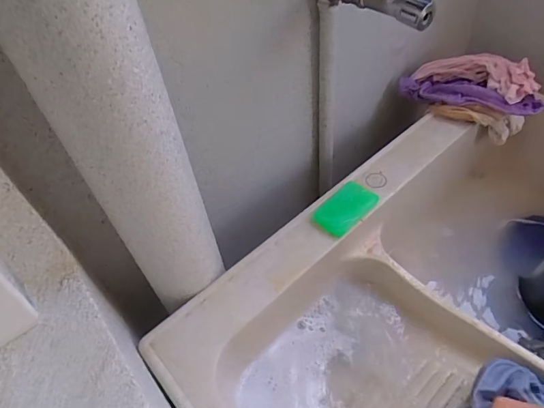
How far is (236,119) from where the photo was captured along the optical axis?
60.8cm

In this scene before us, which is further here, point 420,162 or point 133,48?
point 420,162

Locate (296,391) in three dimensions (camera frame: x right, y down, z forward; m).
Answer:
(0.035, 0.264, 0.546)

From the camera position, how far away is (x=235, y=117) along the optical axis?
606 mm

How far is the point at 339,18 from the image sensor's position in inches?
22.12

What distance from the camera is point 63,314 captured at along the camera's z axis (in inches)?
15.39

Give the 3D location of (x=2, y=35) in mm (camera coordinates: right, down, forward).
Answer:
(-190, -119, 273)

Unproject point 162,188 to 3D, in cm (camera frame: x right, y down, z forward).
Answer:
(-11.3, -1.6, 39.9)

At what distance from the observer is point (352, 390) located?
54.1cm

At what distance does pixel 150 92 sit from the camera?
33.9 centimetres

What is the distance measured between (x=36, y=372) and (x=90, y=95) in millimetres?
256

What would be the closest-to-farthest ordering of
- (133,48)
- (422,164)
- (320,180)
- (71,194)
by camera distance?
(133,48), (71,194), (422,164), (320,180)

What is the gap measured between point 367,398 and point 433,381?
93mm

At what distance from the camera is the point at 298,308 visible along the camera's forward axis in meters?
0.63

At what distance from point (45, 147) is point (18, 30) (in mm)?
198

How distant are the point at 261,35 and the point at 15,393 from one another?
1.623ft

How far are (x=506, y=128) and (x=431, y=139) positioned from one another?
162 mm

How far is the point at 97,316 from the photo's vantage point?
15.30 inches

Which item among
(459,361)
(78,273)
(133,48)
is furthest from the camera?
(459,361)

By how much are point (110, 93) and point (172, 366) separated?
1.109 ft

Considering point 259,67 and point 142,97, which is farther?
point 259,67

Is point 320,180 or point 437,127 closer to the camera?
point 437,127

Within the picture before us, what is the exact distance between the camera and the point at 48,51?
0.895 feet
